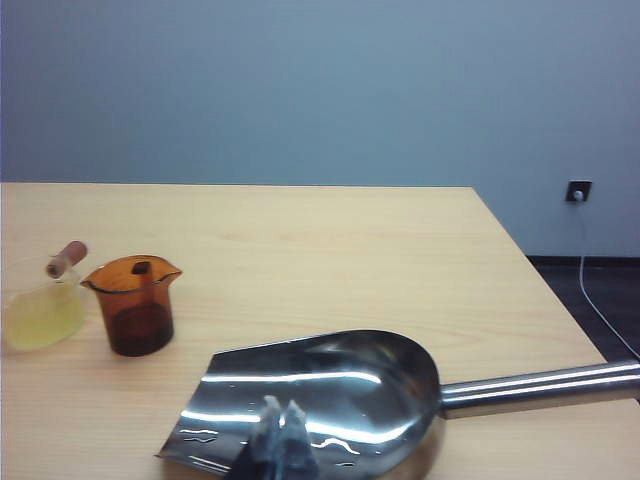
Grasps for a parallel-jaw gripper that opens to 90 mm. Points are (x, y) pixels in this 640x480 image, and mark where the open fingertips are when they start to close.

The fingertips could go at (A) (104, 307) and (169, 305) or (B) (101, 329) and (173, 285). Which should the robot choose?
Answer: B

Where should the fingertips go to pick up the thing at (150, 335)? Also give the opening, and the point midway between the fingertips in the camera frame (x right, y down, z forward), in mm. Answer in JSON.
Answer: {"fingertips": [[76, 318], [188, 288]], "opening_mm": 84, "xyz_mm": [-153, 52, 368]}

